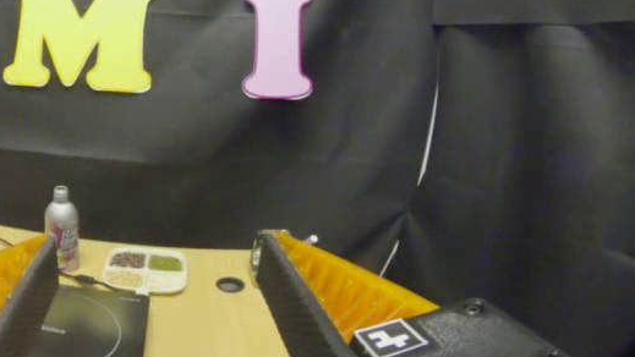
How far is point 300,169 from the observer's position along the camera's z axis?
0.930 m

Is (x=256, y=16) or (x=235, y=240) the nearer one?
(x=256, y=16)

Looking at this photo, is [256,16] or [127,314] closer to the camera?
[127,314]

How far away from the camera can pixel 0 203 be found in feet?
2.359

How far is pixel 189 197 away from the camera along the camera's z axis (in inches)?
34.40

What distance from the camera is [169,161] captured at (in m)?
0.827

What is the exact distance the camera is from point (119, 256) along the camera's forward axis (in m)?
0.696

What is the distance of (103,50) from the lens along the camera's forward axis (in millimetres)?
706

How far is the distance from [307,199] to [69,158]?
0.570 metres

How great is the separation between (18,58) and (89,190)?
1.274 ft

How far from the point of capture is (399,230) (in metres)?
1.064

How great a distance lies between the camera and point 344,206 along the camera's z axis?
3.253 feet

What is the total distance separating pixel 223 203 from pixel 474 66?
67.6cm

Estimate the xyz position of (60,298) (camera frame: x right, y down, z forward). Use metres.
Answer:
(-0.357, 0.234, 0.487)

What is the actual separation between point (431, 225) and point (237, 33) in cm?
68.9

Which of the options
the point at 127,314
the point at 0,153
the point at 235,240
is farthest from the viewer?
the point at 235,240

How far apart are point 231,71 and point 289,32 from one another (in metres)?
0.163

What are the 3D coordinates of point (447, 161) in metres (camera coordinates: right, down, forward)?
(0.317, -0.026, 0.912)

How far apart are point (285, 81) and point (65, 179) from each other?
56.2 cm

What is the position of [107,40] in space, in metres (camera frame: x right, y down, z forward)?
(-0.440, -0.331, 0.703)

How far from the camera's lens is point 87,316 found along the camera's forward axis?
0.473 metres

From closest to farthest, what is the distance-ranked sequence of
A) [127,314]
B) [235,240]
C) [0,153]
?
[127,314] → [0,153] → [235,240]

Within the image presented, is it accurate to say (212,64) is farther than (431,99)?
No
